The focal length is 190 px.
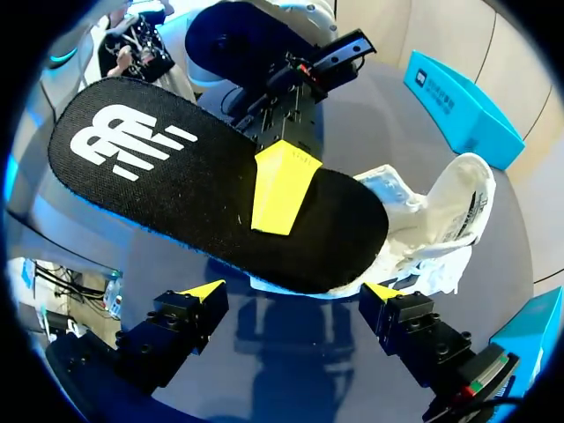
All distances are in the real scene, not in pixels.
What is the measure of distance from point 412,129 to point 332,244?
0.382 metres

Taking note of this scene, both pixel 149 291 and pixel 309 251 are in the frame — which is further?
pixel 149 291

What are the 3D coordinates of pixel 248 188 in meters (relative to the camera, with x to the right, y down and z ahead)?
(-0.020, -0.013, 0.079)

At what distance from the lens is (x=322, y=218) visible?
3.89 inches

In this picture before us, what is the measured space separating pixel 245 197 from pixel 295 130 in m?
0.038

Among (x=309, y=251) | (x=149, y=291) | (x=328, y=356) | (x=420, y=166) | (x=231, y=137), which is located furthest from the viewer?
(x=420, y=166)

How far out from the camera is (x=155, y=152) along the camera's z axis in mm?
52

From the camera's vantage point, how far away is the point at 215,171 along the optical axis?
0.069 m

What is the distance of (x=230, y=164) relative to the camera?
0.242ft

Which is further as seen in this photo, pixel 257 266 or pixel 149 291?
pixel 149 291

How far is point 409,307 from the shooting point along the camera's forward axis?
62 millimetres

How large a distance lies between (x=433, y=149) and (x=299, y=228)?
0.380 metres

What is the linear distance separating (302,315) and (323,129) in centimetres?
29.7

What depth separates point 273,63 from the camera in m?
0.089

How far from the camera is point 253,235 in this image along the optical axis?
7.9 cm

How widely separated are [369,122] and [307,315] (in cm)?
35.5

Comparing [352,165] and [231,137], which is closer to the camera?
[231,137]

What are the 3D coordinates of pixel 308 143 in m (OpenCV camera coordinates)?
(0.007, -0.034, 0.081)

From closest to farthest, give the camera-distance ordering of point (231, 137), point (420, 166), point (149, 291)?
1. point (231, 137)
2. point (149, 291)
3. point (420, 166)

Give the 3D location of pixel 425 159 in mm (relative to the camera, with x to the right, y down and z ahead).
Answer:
(250, -110, 277)

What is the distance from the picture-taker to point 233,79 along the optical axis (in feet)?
0.340

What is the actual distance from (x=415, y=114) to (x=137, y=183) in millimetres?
532

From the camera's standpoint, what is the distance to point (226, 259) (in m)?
0.072
